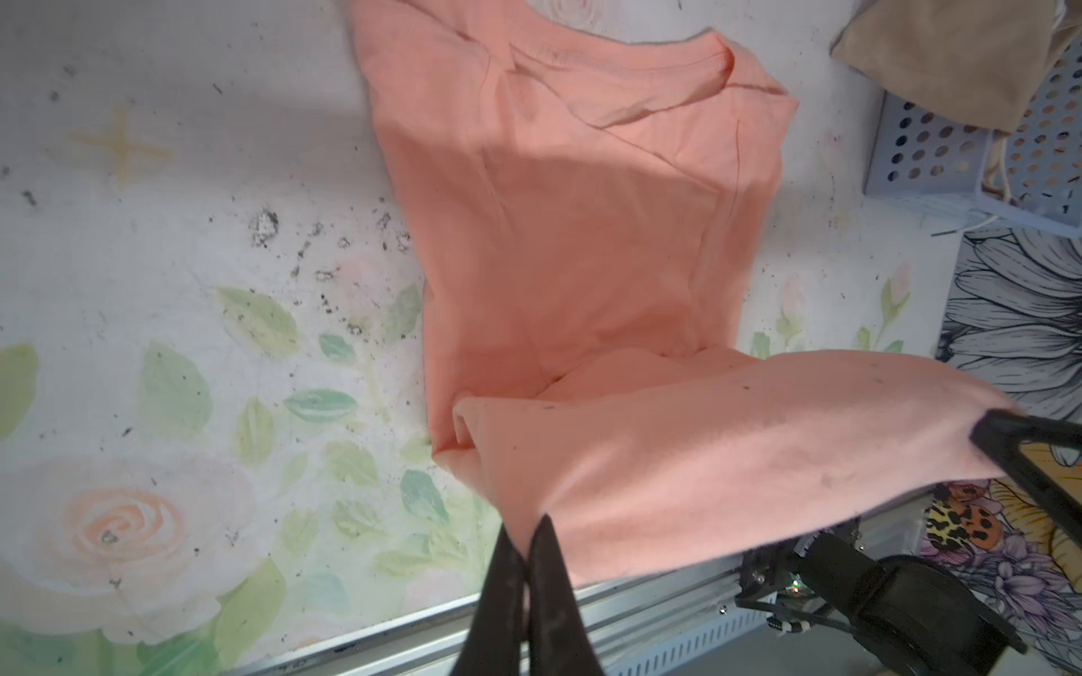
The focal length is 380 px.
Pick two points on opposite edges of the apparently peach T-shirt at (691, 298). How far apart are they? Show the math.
Physical span ≈ 28.4 cm
Edge pixels: (643, 44), (740, 548)
Span in pixels = √((740 - 643)² + (548 - 44)²) = 513 px
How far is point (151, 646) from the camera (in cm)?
20.9
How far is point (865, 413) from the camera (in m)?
0.16
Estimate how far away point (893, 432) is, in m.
0.16
